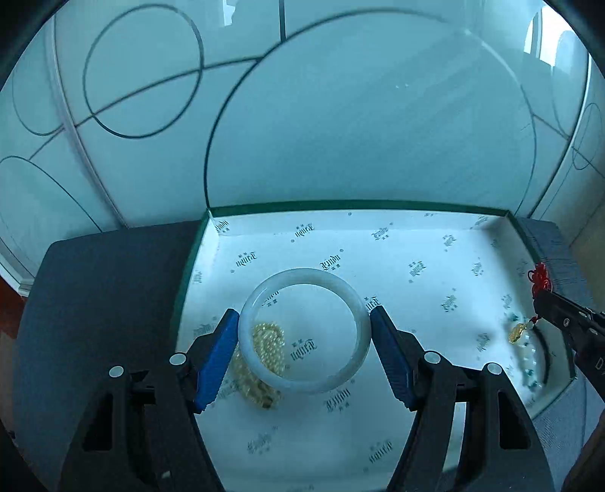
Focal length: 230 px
Q: How far is the spot at pixel (323, 430) from me, looking through this camera? I need it in centimetres.
A: Roughly 11.4cm.
Q: Estimate the distance between the camera and the spot at pixel (294, 298). I need it in centimetres.
A: Roughly 17.3cm.
Q: Looking at this photo, what's the depth of the spot at pixel (165, 129)? I need it in centimetres.
A: Roughly 17.7cm.
Q: Give an estimate of the distance between the spot at pixel (291, 130) and the spot at pixel (294, 298). I need it in centimetres.
A: Roughly 15.2cm.
Q: If I'm looking through this camera, how far away is the spot at pixel (291, 130)? I need it in centimetres.
A: Roughly 19.6cm.
Q: What is the depth value of the spot at pixel (411, 248)? I need it in centimetres.
A: Roughly 20.0cm.
Q: What's the camera depth reading for the spot at pixel (441, 228)? I need it in centimetres.
A: Roughly 21.1cm.
Q: What distance is there between the spot at pixel (165, 129) and the spot at pixel (411, 248)? I need it in centimetres.
A: Roughly 26.9cm.
